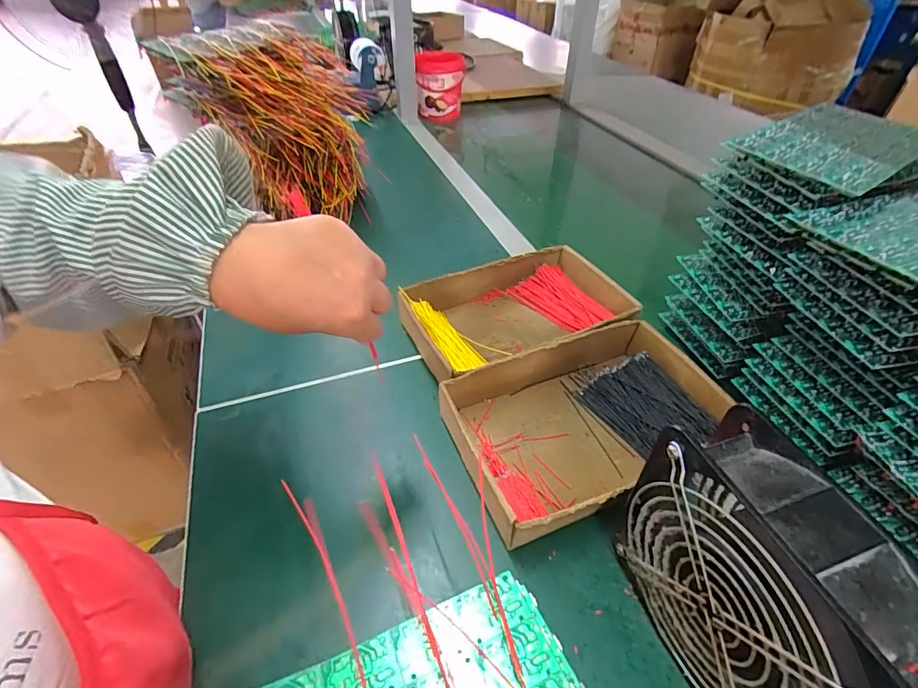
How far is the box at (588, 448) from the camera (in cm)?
41.3
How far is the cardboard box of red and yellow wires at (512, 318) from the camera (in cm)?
51.7
